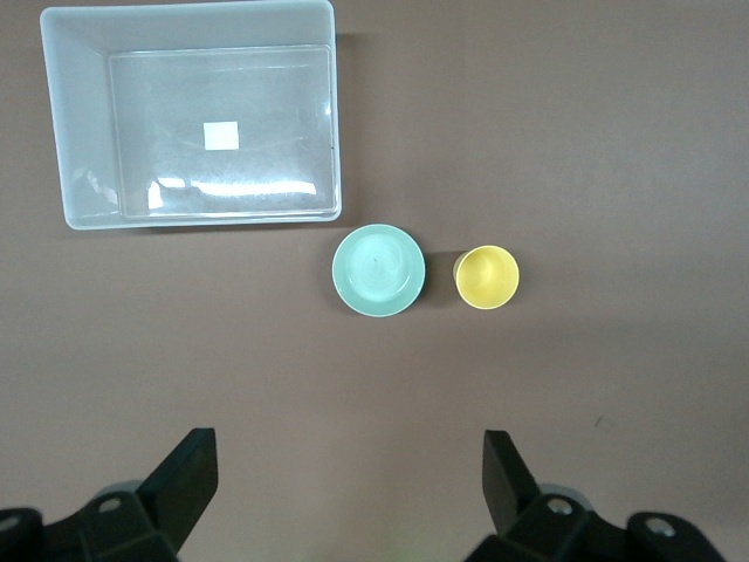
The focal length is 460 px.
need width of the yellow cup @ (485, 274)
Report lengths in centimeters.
Approximately 8.1 cm.

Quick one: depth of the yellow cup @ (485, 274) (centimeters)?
Depth: 59.3 cm.

